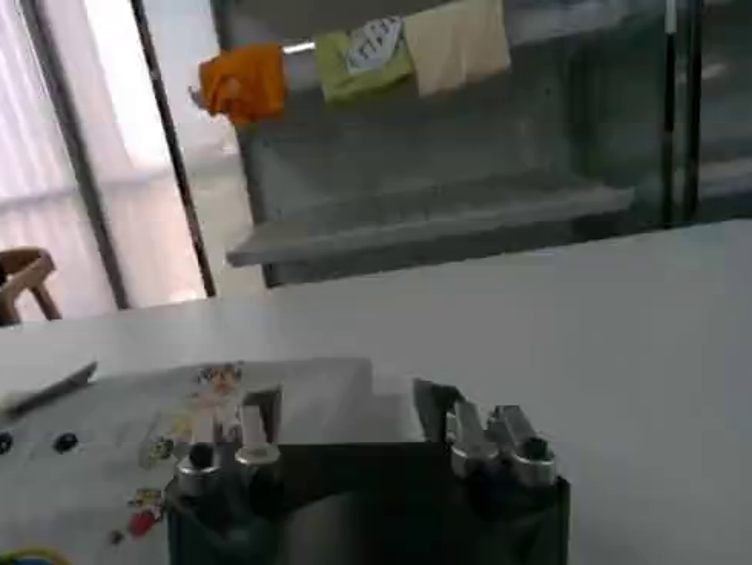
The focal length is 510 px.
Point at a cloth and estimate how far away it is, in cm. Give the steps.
Position in the image: (453, 34)
Edges: (411, 56), (505, 32)
Span in pixels = sqrt((505 - 411)^2 + (56 - 32)^2) = 97 px
Actual span ≈ 18.7 cm
Distance = focal length * actual span / span in pixels = 510 * 18.7 / 97 = 98.3 cm
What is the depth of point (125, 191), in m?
1.842
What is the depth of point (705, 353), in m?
0.325
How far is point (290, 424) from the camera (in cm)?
28.0
